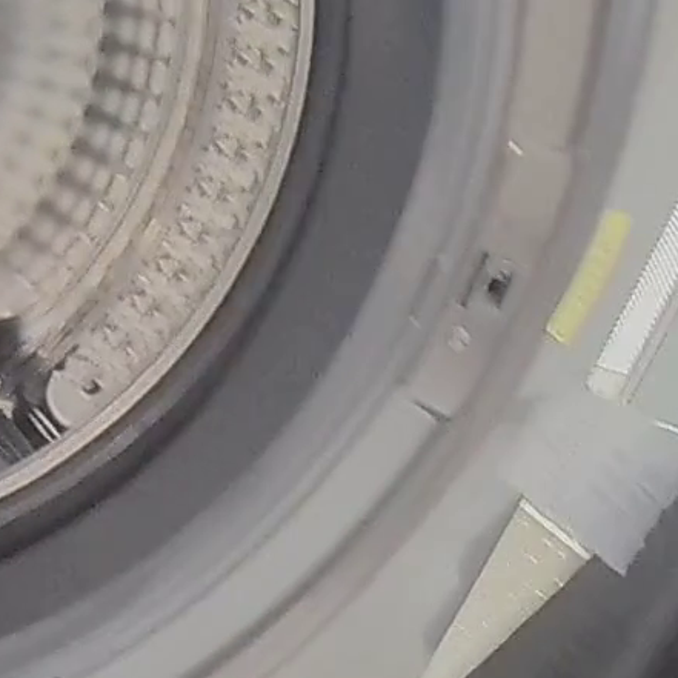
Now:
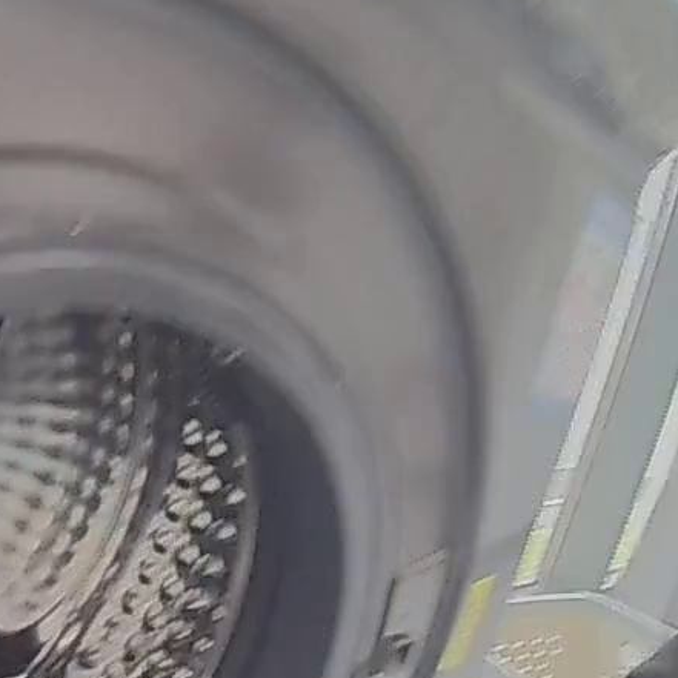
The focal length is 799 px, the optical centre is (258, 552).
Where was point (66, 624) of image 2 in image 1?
[59, 323]
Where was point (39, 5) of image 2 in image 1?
out of view
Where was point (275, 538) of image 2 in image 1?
[334, 62]
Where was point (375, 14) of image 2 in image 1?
out of view
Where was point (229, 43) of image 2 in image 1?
out of view
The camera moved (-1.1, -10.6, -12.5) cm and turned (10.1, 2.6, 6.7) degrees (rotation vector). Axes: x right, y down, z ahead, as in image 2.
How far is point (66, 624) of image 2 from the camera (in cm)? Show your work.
In image 1: (59, 323)
Lens distortion: too large to triangulate
Depth ~ 64.2 cm
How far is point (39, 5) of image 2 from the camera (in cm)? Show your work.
In image 1: out of view, so can't triangulate
Depth ~ 16.6 cm
